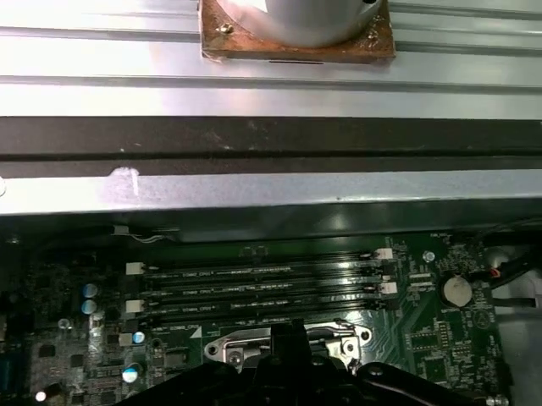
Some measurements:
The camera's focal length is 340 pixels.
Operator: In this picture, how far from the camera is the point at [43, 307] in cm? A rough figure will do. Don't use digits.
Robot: nineteen centimetres
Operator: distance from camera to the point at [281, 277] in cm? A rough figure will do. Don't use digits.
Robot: twenty-one centimetres
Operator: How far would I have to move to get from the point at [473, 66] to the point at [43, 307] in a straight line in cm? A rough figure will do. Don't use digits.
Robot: thirty-seven centimetres
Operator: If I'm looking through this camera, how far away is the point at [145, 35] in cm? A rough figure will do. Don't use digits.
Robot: twenty-five centimetres
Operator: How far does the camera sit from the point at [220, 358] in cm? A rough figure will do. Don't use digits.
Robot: nineteen centimetres
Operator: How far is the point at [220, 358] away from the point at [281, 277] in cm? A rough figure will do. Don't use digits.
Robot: six centimetres
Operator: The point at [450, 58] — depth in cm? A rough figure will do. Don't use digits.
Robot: twenty-nine centimetres
